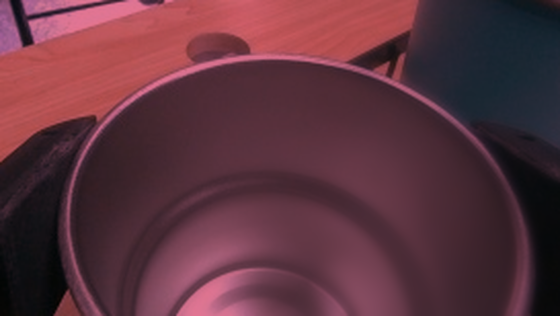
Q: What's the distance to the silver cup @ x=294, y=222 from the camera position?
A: Around 0.11 m
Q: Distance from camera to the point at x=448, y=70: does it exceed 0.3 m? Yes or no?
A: No
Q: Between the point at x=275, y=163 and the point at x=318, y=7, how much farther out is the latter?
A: Around 0.30 m
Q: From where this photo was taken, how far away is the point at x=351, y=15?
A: Around 0.40 m
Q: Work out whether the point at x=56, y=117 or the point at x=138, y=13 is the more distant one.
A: The point at x=138, y=13
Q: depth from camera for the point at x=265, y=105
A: Around 0.10 m
